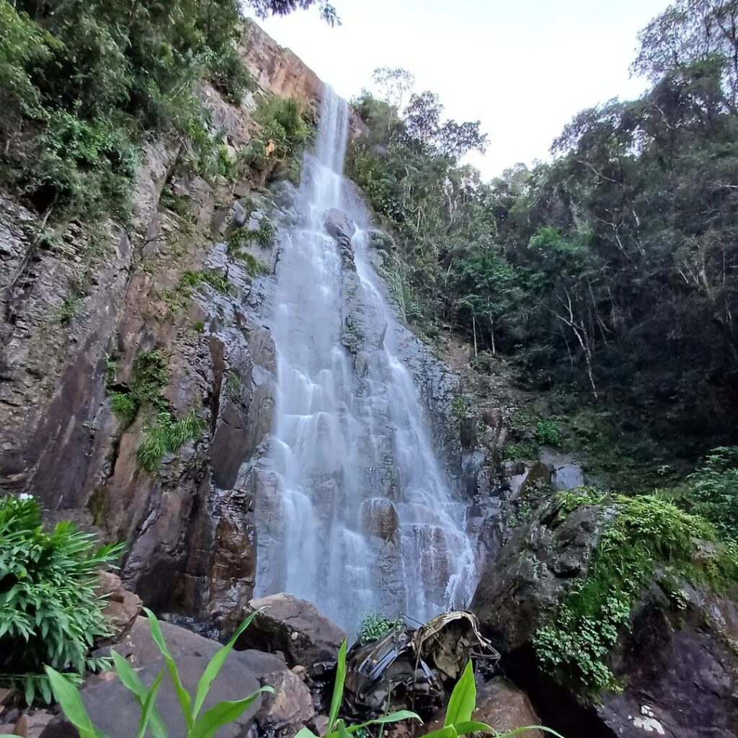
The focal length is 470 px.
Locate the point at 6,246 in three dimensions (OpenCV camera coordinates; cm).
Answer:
(-413, -140, 538)

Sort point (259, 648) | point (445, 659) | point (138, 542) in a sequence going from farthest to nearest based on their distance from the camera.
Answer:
point (138, 542), point (259, 648), point (445, 659)

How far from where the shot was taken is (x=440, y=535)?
373 inches

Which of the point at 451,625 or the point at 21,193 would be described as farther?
the point at 21,193

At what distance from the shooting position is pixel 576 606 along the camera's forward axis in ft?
14.7

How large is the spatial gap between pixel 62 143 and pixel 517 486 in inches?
415

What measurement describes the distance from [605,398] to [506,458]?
3.91 meters

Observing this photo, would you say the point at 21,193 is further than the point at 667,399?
No

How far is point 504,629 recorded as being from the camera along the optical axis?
477 cm

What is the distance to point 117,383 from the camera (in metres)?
6.66

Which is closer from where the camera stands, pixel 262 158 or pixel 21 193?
pixel 21 193

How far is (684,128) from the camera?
1341cm

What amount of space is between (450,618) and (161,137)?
9.37 m

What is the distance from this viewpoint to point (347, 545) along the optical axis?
8594 mm

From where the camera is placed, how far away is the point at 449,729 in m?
1.41

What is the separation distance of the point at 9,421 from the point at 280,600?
3627mm

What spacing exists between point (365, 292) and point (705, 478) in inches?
390

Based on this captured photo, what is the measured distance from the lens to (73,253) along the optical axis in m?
6.14

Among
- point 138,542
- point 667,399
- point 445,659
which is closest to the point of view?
point 445,659

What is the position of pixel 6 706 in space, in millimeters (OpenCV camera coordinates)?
(-2138, 1990, 2777)

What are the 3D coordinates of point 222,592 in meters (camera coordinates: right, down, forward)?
(-2.10, 3.20, 6.74)

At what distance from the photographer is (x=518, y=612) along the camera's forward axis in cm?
478

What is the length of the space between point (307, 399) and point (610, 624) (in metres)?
7.45
